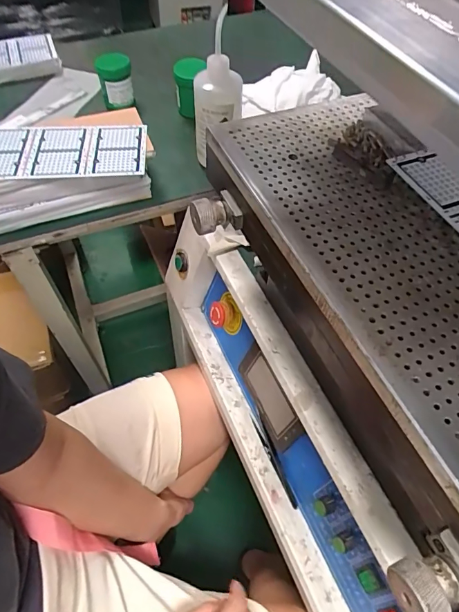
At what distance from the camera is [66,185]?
617 mm

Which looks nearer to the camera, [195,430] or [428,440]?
[428,440]

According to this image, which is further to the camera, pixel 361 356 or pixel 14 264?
pixel 14 264

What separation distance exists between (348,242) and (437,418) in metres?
0.152

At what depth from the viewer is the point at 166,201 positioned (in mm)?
657

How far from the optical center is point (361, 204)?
374 mm

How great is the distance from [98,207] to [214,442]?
0.419 m

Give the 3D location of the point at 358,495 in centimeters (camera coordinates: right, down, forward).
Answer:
(12.6, 18.5, 40.8)

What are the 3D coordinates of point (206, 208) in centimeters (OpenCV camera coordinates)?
(-2.2, -9.4, 40.4)

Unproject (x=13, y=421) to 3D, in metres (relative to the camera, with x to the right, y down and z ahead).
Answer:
(-0.200, 0.107, 0.387)

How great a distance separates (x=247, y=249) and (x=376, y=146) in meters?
0.227

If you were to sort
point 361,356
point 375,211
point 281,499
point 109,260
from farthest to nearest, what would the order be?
point 109,260 → point 281,499 → point 375,211 → point 361,356

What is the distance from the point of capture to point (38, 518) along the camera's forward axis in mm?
445

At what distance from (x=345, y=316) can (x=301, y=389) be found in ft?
0.628

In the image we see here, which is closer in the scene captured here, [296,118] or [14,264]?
[296,118]

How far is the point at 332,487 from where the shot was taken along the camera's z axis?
48.4 cm

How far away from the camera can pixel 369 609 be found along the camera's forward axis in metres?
0.449

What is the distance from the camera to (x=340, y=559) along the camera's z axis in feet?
1.568

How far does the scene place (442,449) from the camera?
24.6 centimetres

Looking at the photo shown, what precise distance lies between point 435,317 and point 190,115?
65.3 centimetres

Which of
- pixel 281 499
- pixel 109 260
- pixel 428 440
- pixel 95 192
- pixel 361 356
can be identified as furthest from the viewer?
pixel 109 260

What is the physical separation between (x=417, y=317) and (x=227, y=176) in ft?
0.758

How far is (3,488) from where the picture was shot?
0.404 metres
